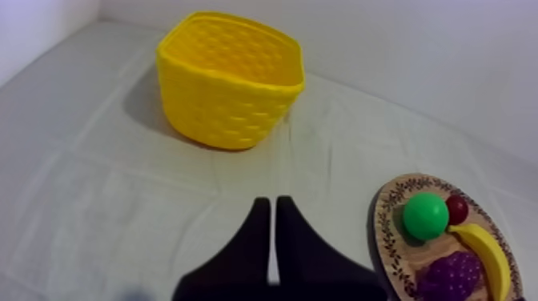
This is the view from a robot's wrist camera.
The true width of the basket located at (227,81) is 18 centimeters.
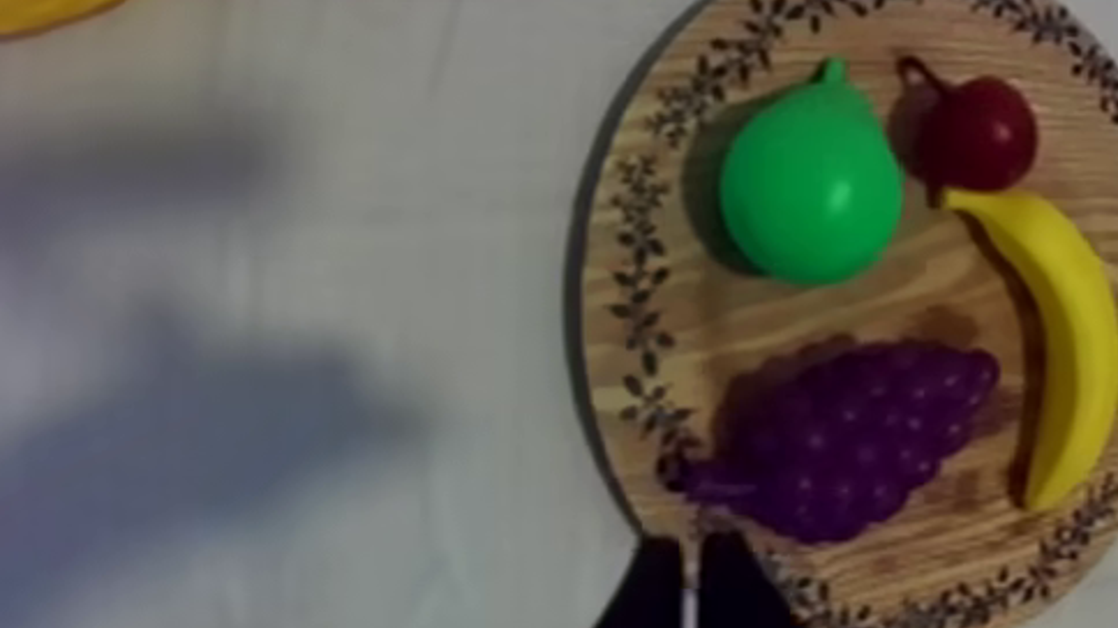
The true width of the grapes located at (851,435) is 7 centimeters.
